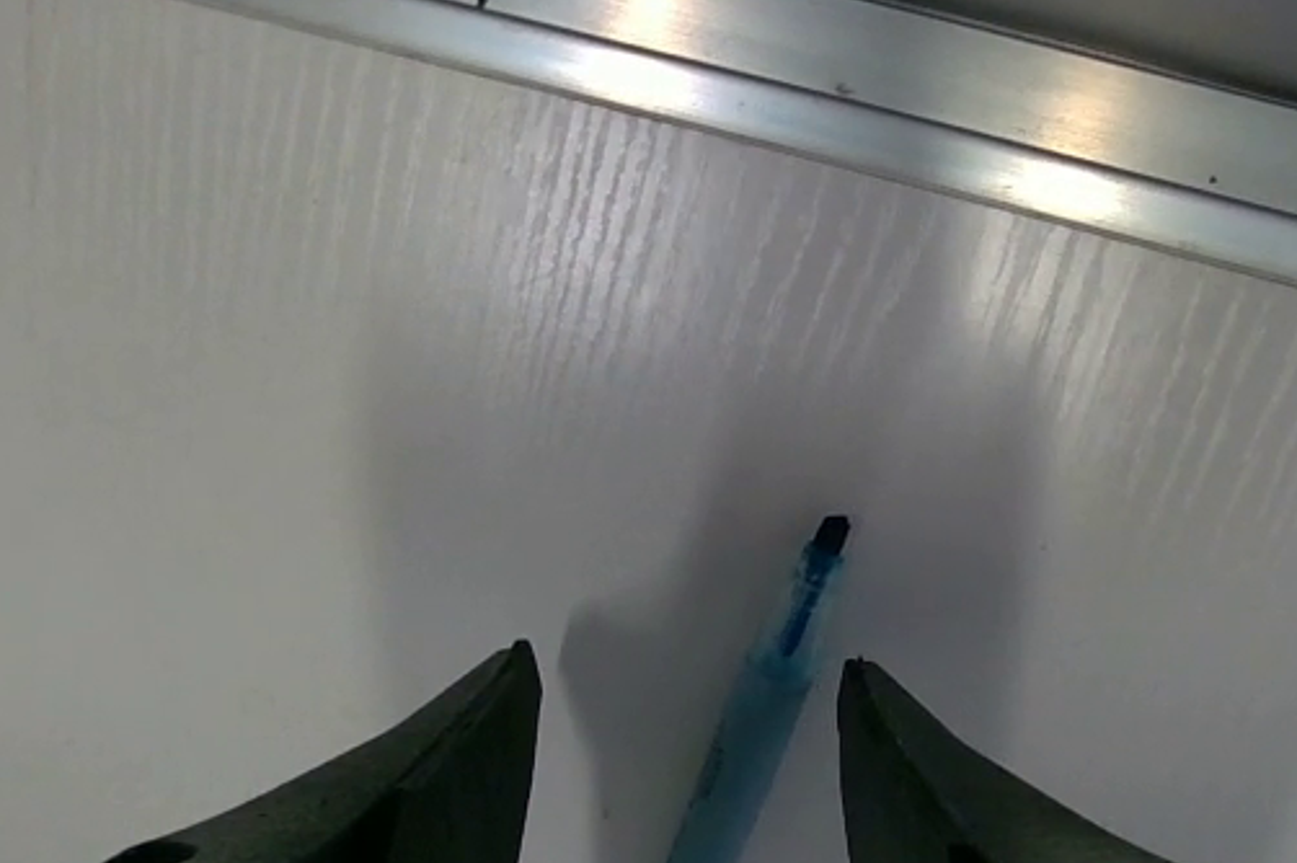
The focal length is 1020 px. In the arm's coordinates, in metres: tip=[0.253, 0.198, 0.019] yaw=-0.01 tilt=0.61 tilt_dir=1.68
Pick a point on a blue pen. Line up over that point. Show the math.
Blue pen: at (732, 835)
Going straight down, the gripper lands at: (701, 644)
Error right in the picture ≈ 0.005 m
Error up in the picture ≈ -0.032 m
Picture right, in the arm's axes = (cos(yaw), sin(yaw)) = (cos(-0.01), sin(-0.01)) = (1.000, -0.010)
Picture up, in the arm's axes = (-sin(yaw), cos(yaw)) = (0.010, 1.000)
Move = error right × picture right + error up × picture up = 0.005 × (1.000, -0.010) + (-0.032) × (0.010, 1.000) = (0.005, -0.032) m
Goal = tip + move = (0.253, 0.198) + (0.005, -0.032) = (0.258, 0.166) m
Distance to move = √(0.005² + (-0.032)²) = 0.032 m
Lined up already (within 0.02 m)? 0.032 ≥ 0.02, so no
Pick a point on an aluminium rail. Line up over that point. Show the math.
Aluminium rail: at (941, 125)
Going straight down, the gripper lands at: (701, 644)
Error right in the picture ≈ 0.033 m
Error up in the picture ≈ 0.077 m
Picture right, in the arm's axes = (cos(yaw), sin(yaw)) = (cos(-0.01), sin(-0.01)) = (1.000, -0.010)
Picture up, in the arm's axes = (-sin(yaw), cos(yaw)) = (0.010, 1.000)
Move = error right × picture right + error up × picture up = 0.033 × (1.000, -0.010) + 0.077 × (0.010, 1.000) = (0.034, 0.077) m
Goal = tip + move = (0.253, 0.198) + (0.034, 0.077) = (0.287, 0.275) m
Distance to move = √(0.034² + 0.077²) = 0.084 m
Lined up already (within 0.02 m)? 0.084 ≥ 0.02, so no
